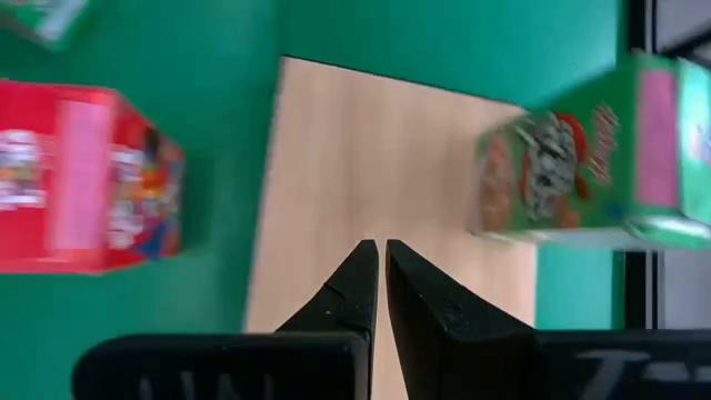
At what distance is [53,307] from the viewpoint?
229 mm

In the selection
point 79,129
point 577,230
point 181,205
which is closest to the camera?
point 79,129

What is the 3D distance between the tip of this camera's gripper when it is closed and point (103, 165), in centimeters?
11.2

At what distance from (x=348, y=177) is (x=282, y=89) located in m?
0.070

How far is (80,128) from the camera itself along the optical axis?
133 mm

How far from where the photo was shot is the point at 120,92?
252 mm

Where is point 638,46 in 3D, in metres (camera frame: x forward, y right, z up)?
(0.363, 0.288, 0.156)

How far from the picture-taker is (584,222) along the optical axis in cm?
15.4

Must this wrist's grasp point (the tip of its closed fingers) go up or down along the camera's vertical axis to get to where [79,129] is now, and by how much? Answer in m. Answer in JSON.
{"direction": "up", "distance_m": 0.045}

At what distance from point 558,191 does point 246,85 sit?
22.0cm

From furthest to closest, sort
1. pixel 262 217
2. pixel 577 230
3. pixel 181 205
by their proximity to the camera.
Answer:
pixel 181 205, pixel 262 217, pixel 577 230

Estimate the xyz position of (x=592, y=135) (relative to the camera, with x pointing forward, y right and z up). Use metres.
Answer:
(0.159, 0.106, 0.029)

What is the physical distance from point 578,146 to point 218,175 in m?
0.222

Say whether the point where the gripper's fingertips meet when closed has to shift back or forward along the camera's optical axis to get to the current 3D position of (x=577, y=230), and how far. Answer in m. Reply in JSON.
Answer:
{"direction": "forward", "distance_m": 0.049}

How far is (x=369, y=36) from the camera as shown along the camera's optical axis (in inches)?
11.82

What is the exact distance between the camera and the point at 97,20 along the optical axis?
0.831 ft

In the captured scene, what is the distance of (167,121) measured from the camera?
10.11 inches

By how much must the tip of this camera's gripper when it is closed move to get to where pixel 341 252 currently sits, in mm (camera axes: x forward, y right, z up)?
(120, -18, -14)

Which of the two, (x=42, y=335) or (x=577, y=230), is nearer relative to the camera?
(x=577, y=230)

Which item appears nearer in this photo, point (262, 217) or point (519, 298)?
point (262, 217)

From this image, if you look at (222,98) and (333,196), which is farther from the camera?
(222,98)

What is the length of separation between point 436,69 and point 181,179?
0.221 m

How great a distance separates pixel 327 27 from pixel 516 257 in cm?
22.9

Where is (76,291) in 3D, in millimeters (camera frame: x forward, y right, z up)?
(233, -179, -59)

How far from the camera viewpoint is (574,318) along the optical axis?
314mm

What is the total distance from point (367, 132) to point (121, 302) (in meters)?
0.197

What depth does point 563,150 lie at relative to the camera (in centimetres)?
17.5
